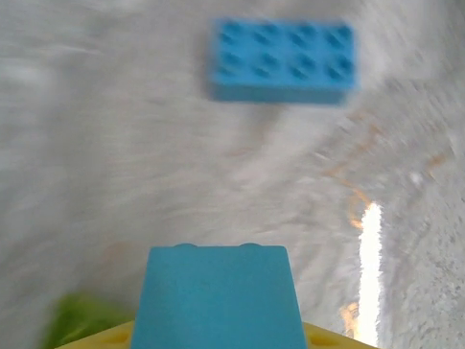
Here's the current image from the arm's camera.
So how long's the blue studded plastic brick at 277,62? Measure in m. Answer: 0.061 meters
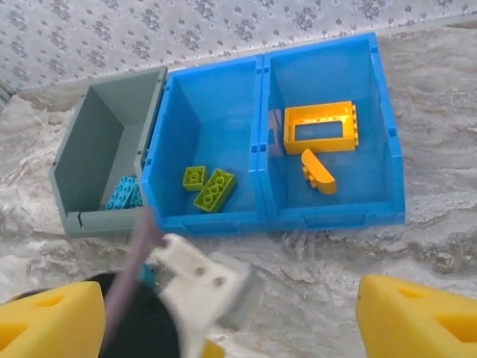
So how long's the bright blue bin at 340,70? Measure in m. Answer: 0.246 meters
